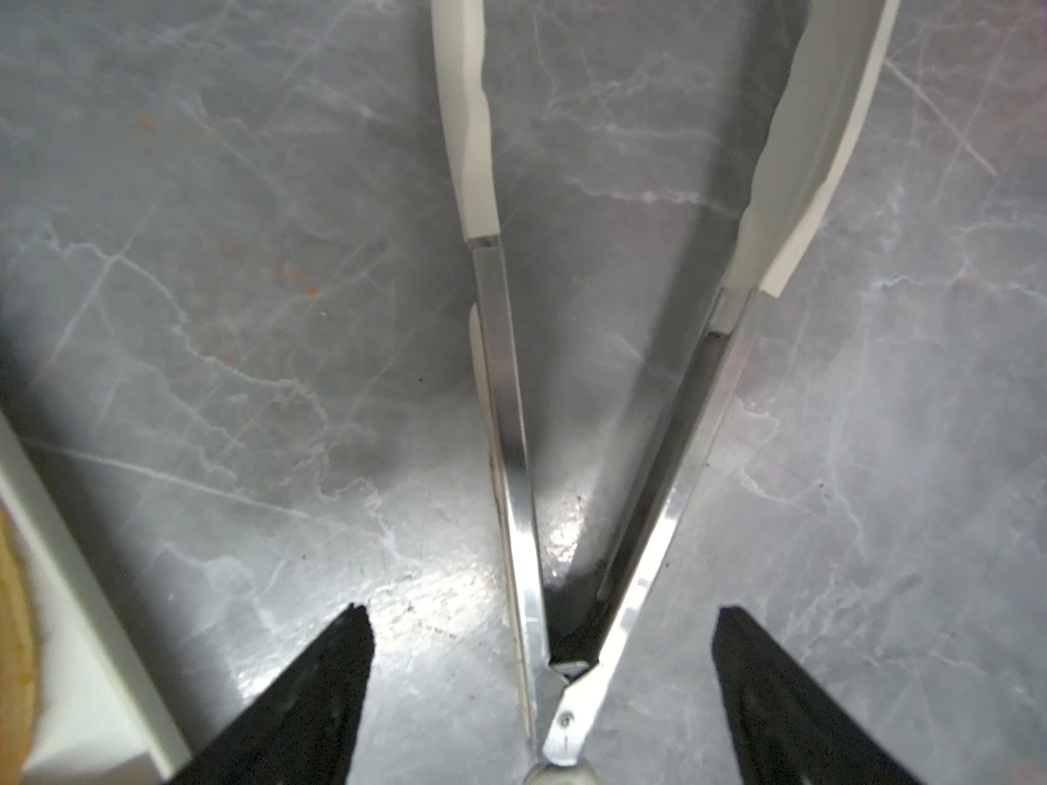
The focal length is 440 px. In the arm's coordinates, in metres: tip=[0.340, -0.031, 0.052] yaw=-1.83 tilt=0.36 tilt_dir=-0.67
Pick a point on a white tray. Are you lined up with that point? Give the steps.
White tray: pixel (103, 737)
Spot straight below the gripper: (523, 569)
Offset right in the picture ~ -0.111 m
Offset up in the picture ~ -0.041 m
Picture right, in the arm's axes = (cos(yaw), sin(yaw)) = (cos(-1.83), sin(-1.83)) = (-0.256, -0.967)
Picture up, in the arm's axes = (-sin(yaw), cos(yaw)) = (0.967, -0.256)
Move = offset right * picture right + offset up * picture up = -0.111 * (-0.256, -0.967) + (-0.041) * (0.967, -0.256) = (-0.011, 0.118) m
New position = tip + move = (0.340, -0.031) + (-0.011, 0.118) = (0.329, 0.087) m
Length of the move = sqrt((-0.011)**2 + 0.118**2) = 0.119 m
Lined up (within 0.02 m)? 0.119 >= 0.02, so no
